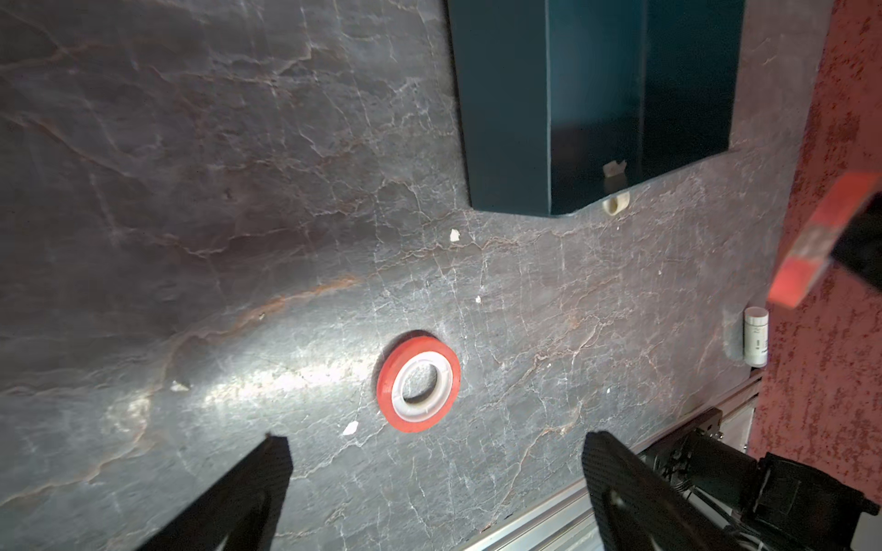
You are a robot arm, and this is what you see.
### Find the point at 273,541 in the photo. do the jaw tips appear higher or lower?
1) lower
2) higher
2) higher

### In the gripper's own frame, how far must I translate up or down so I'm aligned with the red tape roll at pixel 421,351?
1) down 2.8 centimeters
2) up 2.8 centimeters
1) down 2.8 centimeters

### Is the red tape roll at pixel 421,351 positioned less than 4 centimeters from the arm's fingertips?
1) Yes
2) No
2) No

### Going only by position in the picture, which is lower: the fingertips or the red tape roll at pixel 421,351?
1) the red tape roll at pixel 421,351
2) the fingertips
2) the fingertips

